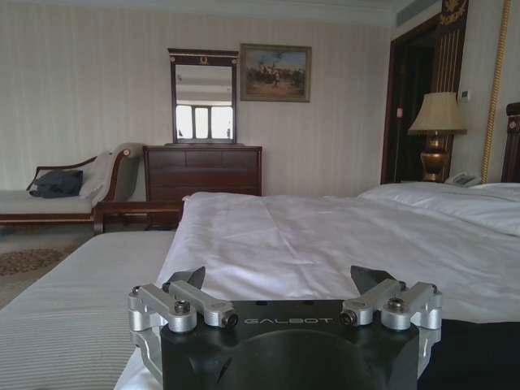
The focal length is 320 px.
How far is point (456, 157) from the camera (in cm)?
268.8
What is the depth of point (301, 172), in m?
3.78
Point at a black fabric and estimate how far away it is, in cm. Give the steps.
Position in the image: (58, 183)
Edge pixels: (35, 184), (81, 184)
Span in the image = 81 − 35 = 46 px
Actual span ≈ 39.8 cm
Depth = focal length × actual span ÷ span in the image = 320 × 39.8 ÷ 46 = 276.9 cm
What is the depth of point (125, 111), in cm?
339.3
